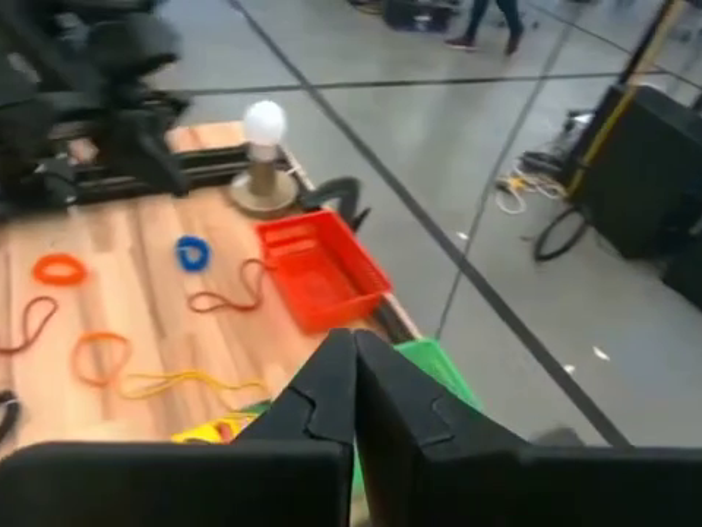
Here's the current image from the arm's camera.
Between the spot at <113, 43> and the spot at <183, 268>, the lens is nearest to the spot at <113, 43>.
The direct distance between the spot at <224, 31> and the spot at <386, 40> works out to 1.32 m.
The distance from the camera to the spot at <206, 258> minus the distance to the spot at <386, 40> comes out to -3.32 m.
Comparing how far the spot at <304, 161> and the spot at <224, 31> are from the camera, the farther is the spot at <224, 31>.
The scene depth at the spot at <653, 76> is 3.26 m.
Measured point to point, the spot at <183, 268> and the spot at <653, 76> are 3.67 m apart.
